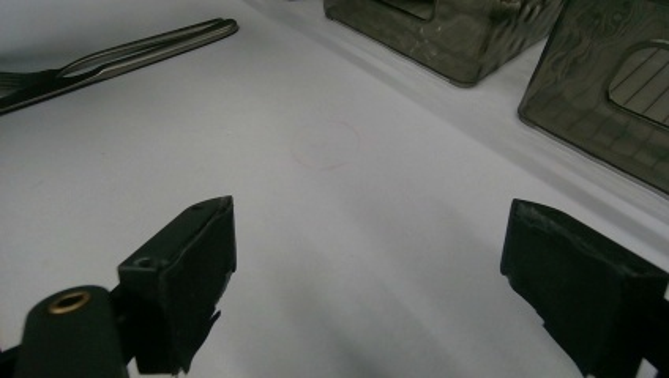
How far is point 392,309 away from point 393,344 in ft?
0.043

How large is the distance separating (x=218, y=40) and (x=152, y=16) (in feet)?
0.292

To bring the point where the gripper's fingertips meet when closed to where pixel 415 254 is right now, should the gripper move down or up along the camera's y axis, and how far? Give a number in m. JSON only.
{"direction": "down", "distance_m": 0.022}

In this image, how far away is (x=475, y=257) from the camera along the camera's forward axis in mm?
147

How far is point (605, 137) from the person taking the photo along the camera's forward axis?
168mm

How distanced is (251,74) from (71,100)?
0.128m

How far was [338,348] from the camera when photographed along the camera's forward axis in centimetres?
12.9

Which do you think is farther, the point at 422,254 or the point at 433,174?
the point at 433,174

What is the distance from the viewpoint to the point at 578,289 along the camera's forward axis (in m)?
0.069

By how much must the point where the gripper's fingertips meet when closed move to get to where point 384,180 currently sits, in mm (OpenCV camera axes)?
(17, -11, 65)

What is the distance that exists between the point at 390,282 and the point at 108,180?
164mm

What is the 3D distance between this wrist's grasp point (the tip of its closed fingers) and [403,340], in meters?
0.056

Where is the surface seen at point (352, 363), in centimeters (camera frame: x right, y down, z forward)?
(0.7, 6.4, 12.5)

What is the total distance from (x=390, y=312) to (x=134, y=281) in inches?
3.90

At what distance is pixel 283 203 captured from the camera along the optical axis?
0.566 feet

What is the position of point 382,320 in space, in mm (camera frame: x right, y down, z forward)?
(19, 52, 134)

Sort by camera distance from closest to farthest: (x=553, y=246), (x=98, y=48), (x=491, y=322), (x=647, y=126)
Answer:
1. (x=553, y=246)
2. (x=491, y=322)
3. (x=647, y=126)
4. (x=98, y=48)

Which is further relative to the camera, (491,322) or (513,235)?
(491,322)

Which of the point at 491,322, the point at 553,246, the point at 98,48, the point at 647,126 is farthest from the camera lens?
the point at 98,48

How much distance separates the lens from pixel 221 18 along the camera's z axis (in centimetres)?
30.3

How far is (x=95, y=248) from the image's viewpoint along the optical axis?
6.47 inches

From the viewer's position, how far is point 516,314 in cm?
13.1

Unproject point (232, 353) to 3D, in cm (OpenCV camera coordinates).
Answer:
(-3.9, 6.3, 13.0)

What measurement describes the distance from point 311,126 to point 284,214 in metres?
0.064

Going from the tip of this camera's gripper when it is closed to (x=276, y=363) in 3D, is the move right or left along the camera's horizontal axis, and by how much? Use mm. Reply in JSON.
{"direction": "left", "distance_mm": 30}

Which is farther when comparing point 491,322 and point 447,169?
point 447,169

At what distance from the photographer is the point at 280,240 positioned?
0.160 m
